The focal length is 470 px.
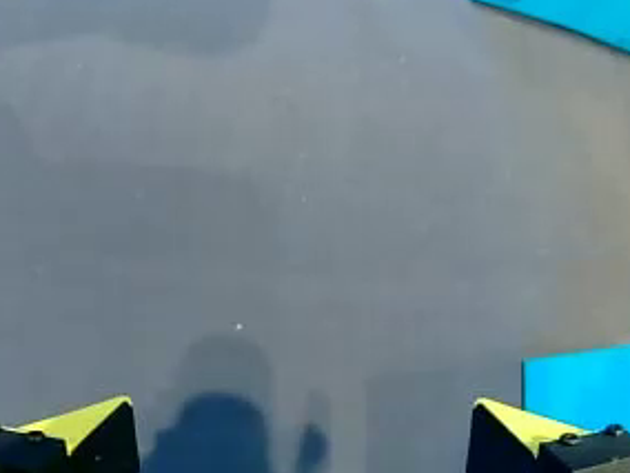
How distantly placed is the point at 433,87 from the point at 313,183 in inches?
6.49

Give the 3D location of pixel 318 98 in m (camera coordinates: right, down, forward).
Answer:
(0.003, -0.124, 0.409)

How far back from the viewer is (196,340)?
335mm

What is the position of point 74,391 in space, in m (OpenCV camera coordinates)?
(-0.181, 0.118, 0.306)

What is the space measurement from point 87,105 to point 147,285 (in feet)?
0.571

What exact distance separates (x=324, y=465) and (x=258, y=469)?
5.0 cm

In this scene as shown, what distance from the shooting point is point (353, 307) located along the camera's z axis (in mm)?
362

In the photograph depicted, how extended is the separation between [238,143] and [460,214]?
0.203 metres

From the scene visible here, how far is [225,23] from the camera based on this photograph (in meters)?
0.417

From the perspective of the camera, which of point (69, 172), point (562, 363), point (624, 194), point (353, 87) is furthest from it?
point (624, 194)

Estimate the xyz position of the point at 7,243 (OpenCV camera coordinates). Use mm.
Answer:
(-253, 5, 326)

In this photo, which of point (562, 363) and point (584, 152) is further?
point (584, 152)

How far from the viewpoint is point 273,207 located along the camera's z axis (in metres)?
0.374

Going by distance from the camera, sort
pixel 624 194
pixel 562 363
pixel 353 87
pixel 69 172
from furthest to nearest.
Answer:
pixel 624 194
pixel 353 87
pixel 69 172
pixel 562 363

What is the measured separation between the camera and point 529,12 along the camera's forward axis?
1.615ft

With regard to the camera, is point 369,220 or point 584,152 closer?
point 369,220

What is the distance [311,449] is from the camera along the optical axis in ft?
1.072

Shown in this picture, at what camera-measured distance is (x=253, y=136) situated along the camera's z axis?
1.272 feet

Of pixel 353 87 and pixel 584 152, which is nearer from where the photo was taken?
pixel 353 87

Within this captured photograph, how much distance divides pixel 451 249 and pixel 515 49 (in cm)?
26.9

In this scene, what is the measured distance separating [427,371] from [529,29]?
0.424 m

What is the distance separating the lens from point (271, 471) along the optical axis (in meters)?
0.317

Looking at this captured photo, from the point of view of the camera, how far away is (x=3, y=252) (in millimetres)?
323
